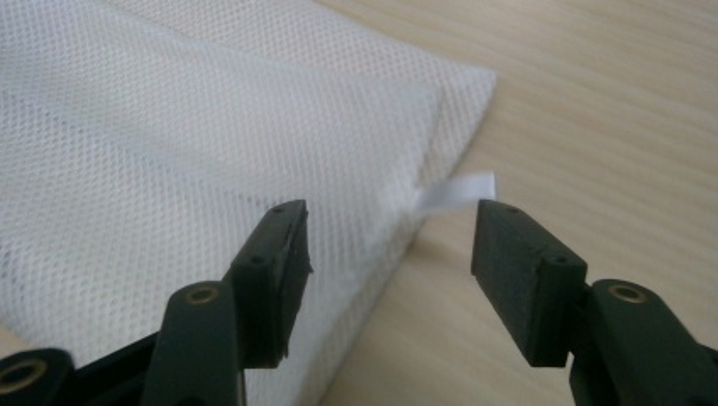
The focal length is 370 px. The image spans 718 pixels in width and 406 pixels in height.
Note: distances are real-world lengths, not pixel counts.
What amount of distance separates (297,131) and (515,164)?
4.12 inches

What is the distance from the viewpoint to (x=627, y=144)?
0.555 feet

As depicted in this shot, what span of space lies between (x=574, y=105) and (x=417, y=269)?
11.1 cm

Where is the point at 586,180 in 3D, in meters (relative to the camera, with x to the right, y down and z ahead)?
(0.104, -0.011, 0.166)

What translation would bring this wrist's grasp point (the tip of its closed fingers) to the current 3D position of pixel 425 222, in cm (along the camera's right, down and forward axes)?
(2.1, 0.0, 5.2)

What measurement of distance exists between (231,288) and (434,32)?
17.6 cm

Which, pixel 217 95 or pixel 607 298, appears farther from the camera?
pixel 217 95

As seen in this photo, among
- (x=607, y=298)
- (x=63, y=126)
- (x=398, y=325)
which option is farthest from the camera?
(x=63, y=126)

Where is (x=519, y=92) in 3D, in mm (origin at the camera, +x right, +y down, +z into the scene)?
(80, -55, 181)

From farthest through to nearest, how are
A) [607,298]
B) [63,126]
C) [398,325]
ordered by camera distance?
[63,126] → [398,325] → [607,298]

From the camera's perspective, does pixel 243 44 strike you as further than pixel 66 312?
Yes

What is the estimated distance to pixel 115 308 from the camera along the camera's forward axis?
15.4 centimetres

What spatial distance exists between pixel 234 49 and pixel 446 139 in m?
0.122

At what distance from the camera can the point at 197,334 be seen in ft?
0.192

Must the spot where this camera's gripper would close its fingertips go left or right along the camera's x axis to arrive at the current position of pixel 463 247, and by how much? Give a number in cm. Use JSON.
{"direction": "right", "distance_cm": 3.7}

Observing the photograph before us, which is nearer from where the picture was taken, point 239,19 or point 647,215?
point 647,215

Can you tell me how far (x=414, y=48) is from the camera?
0.624 feet

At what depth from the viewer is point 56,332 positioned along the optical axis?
0.152 metres

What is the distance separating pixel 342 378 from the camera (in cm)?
14.9

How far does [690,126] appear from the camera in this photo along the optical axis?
0.555 ft

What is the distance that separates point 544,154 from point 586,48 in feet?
0.213

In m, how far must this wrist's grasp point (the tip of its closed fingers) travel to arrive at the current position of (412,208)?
0.055

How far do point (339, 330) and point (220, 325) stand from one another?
99mm

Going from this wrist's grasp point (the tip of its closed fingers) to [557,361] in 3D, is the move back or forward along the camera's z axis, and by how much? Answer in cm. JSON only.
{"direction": "back", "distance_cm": 3.8}

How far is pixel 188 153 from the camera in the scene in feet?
0.591

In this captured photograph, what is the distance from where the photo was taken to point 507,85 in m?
0.182

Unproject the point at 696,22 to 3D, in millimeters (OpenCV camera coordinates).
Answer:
(171, -91, 184)
